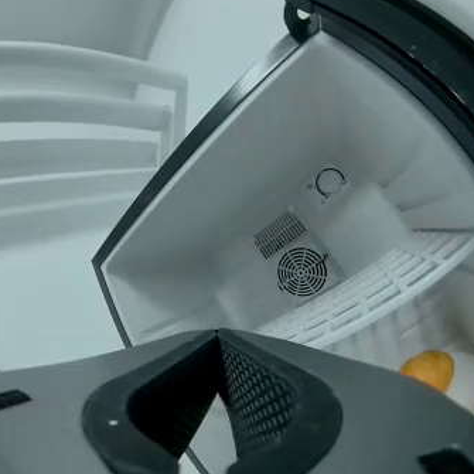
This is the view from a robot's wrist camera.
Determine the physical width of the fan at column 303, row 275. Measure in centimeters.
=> 8.5 cm
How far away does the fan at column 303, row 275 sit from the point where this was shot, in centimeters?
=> 33.7 cm
